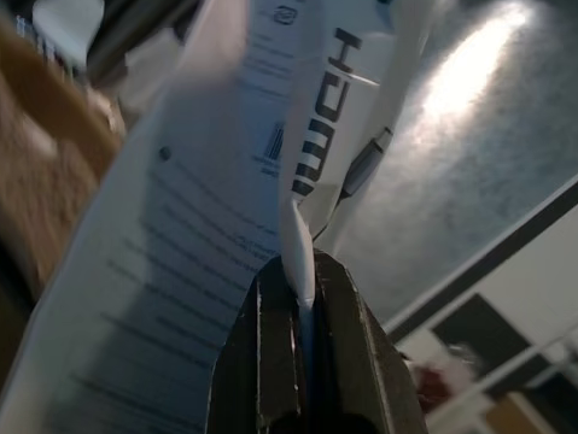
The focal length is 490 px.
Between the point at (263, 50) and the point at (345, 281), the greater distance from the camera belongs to the point at (263, 50).
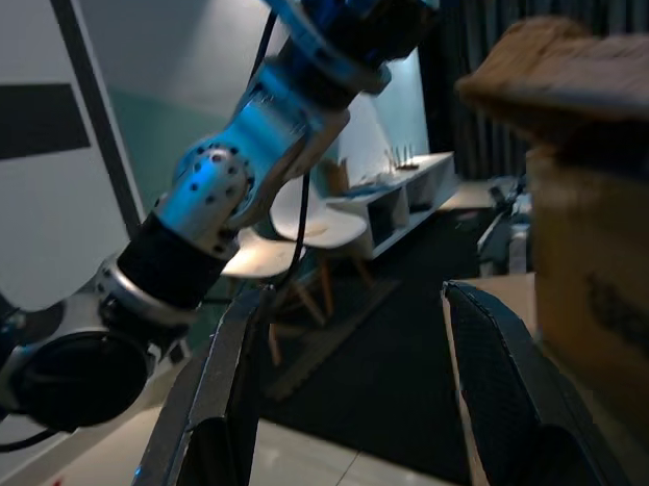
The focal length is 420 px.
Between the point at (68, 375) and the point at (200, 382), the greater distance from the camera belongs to the point at (68, 375).
